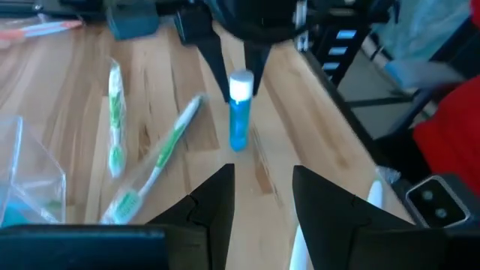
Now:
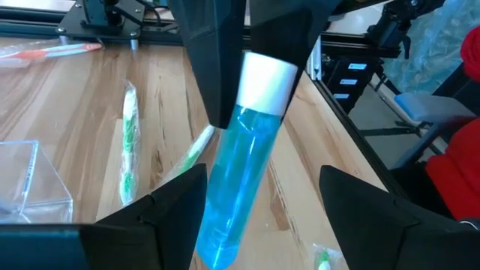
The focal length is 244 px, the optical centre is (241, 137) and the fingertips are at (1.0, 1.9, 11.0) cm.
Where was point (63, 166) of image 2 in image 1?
[53, 144]
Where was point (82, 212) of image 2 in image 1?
[76, 186]
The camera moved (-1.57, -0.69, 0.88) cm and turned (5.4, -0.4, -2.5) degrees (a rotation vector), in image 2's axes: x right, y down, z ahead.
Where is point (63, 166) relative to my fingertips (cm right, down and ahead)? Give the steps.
Same point in image 1: (53, 144)
Lens distortion: small
With the camera's turn undone = (53, 144) rotated by (-5.4, 0.4, 2.5) degrees = (54, 159)
Shift in x = 54 − 63 = -9 px, too small to triangulate
Depth by eye ≈ 24.3 cm
Right of the camera ≈ -18.0 cm
Down from the camera ≈ 3.0 cm
Offset = (right, down, depth) − fingertips = (-18.0, 3.0, 24.3) − (1.0, 1.9, 11.0) = (-19.0, 1.1, 13.3) cm
Between the fingers? no
